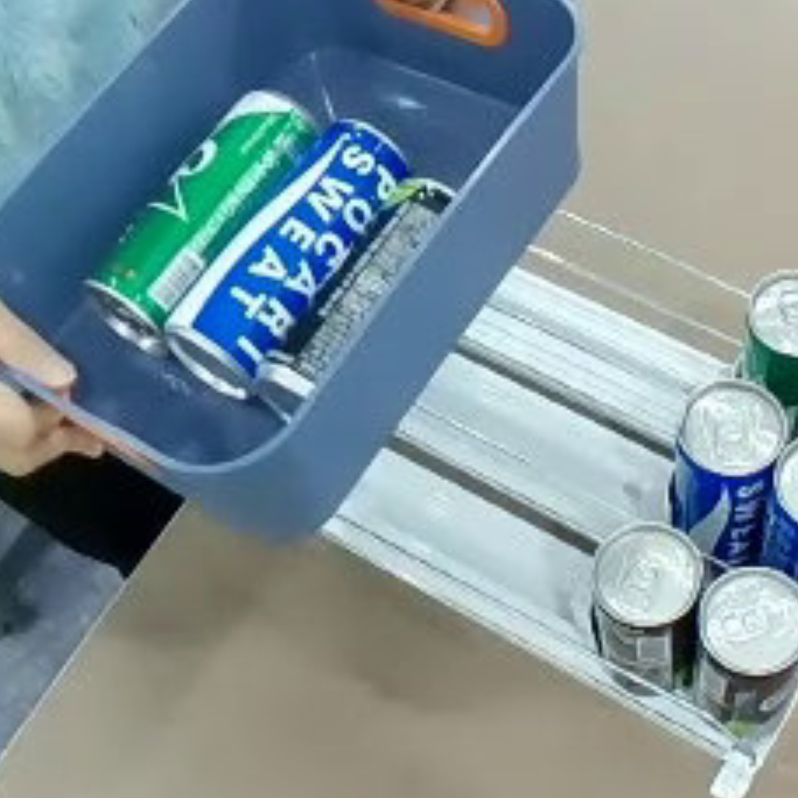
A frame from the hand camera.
Q1. Suppose the image is mirrored so that its left and right trade places. Is the slim blue-white aluminium can at 733,418 then on the left or right side?
A1. left

Q2. To line the slim blue-white aluminium can at 733,418 up horizontally with the blue Pocari Sweat can at 306,232 in the image, which way should it not slide, right or left?
A2. right

